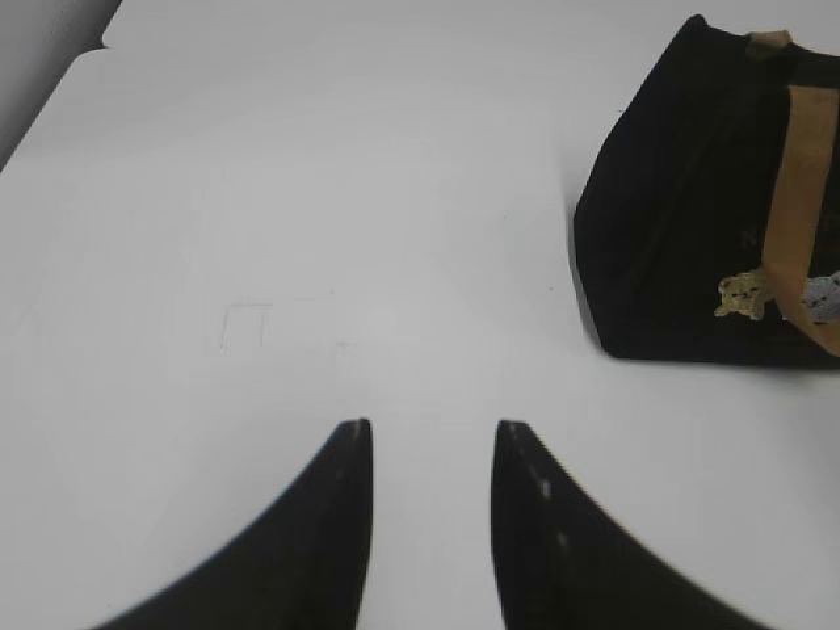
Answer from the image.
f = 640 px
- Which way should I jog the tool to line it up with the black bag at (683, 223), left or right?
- Looks like right.
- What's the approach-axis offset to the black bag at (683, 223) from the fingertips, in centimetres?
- 24.9 cm in the pointing direction.
